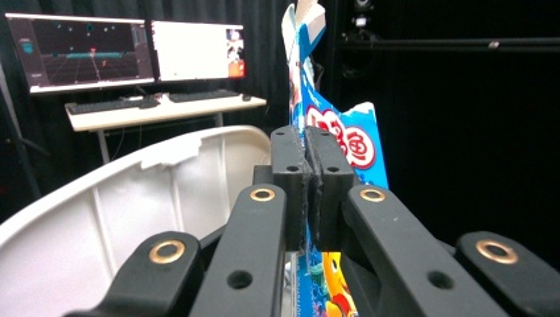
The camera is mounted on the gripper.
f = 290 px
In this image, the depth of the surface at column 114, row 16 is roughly 1.65 m.
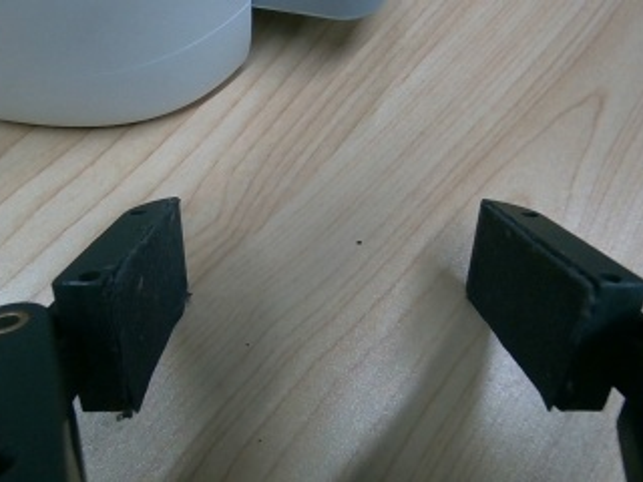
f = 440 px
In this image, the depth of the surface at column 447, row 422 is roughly 0.09 m.
